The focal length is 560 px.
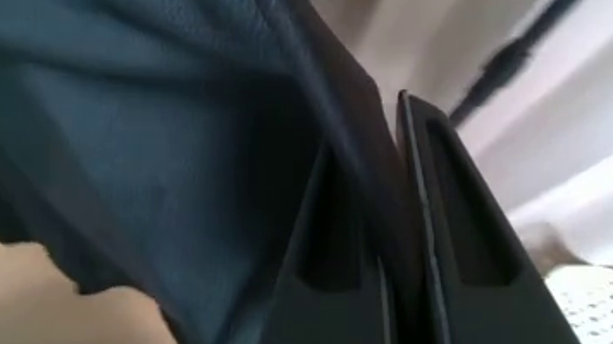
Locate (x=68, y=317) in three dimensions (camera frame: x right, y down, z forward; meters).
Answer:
(-0.447, 0.274, 1.098)

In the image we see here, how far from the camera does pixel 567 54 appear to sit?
2.579 feet

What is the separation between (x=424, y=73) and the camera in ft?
3.202

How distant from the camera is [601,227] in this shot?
97.6 cm

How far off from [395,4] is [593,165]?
0.396 meters

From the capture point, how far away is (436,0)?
84.1cm

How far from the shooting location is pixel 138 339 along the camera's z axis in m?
1.114

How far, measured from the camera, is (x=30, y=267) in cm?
111.4

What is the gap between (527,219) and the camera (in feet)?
3.523

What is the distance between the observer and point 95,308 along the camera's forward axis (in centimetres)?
111.1

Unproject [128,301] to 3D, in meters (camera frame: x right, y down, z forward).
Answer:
(-0.345, 0.254, 1.132)

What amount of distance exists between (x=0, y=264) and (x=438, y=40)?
0.911 metres

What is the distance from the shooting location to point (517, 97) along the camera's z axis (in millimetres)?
923

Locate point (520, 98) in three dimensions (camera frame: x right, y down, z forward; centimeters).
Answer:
(36.8, -12.4, 92.1)
